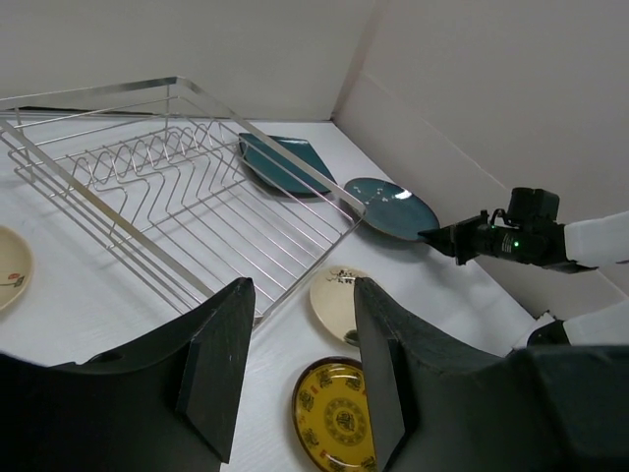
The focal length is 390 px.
From the wrist camera, does the gold plate at (330, 415) show up left or right of the gripper?
Answer: Right
Compute the distance along the gripper's forward axis from the finger tips to the gold plate at (330, 415). (in cm)
Answer: 4.1 cm
